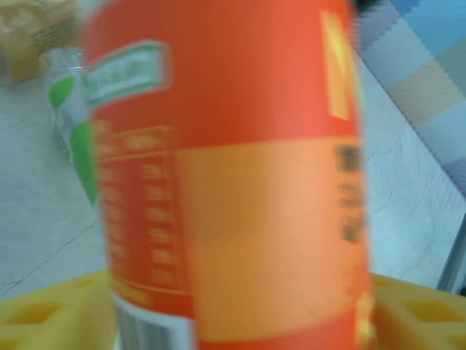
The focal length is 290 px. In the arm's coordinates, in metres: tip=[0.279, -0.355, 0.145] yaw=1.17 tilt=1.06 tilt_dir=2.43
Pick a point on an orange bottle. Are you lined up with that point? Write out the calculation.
Orange bottle: pixel (233, 182)
Spot straight below the gripper: (231, 284)
Offset right in the image ≈ -0.026 m
Offset up in the image ≈ 0.007 m
Image right, in the arm's axes = (cos(yaw), sin(yaw)) = (cos(1.17), sin(1.17)) = (0.390, 0.921)
Image up, in the arm's axes = (-sin(yaw), cos(yaw)) = (-0.921, 0.390)
Move = offset right · image right + offset up · image up = -0.026 · (0.390, 0.921) + 0.007 · (-0.921, 0.390) = (-0.017, -0.021) m
Goal = tip + move = (0.279, -0.355) + (-0.017, -0.021) = (0.262, -0.376) m
Length of the move = √((-0.017)² + (-0.021)²) = 0.027 m
Lined up (within 0.02 m)? 0.027 ≥ 0.02, so no
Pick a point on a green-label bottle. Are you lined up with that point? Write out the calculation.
Green-label bottle: pixel (73, 125)
Spot straight below the gripper: (231, 284)
Offset right in the image ≈ -0.066 m
Offset up in the image ≈ 0.096 m
Image right, in the arm's axes = (cos(yaw), sin(yaw)) = (cos(1.17), sin(1.17)) = (0.390, 0.921)
Image up, in the arm's axes = (-sin(yaw), cos(yaw)) = (-0.921, 0.390)
Move = offset right · image right + offset up · image up = -0.066 · (0.390, 0.921) + 0.096 · (-0.921, 0.390) = (-0.114, -0.023) m
Goal = tip + move = (0.279, -0.355) + (-0.114, -0.023) = (0.165, -0.378) m
Length of the move = √((-0.114)² + (-0.023)²) = 0.116 m
Lined up (within 0.02 m)? 0.116 ≥ 0.02, so no
